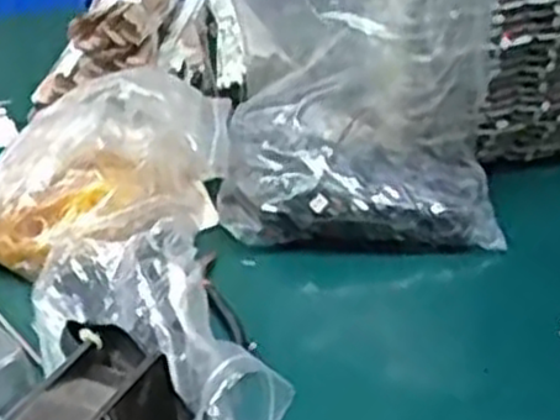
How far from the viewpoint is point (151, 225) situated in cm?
71.5

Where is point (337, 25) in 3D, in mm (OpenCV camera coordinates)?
(45, -147, 760)

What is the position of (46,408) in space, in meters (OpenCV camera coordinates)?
(-0.102, 0.086, 0.385)

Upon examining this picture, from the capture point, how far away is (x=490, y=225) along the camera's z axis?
0.753m

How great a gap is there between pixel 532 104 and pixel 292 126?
8.45 inches

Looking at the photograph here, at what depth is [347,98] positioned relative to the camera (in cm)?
83.3

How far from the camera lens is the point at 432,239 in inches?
29.15

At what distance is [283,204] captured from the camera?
0.749m

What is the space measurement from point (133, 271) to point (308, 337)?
18.8 cm

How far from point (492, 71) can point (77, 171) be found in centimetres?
35.9

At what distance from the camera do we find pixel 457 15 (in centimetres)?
74.4

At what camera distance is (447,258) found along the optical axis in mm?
744

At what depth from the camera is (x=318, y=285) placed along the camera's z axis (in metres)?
0.758

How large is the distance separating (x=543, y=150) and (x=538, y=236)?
0.139 m

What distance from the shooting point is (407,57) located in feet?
2.578

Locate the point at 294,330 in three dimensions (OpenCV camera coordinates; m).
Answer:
(0.012, 0.103, 0.766)
